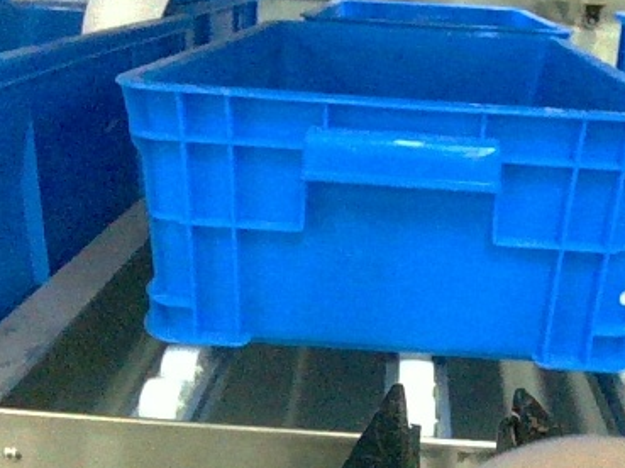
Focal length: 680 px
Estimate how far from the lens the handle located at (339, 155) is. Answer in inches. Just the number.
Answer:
13.2
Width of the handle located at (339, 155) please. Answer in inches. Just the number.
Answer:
1.1
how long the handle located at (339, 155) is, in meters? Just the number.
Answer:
0.097
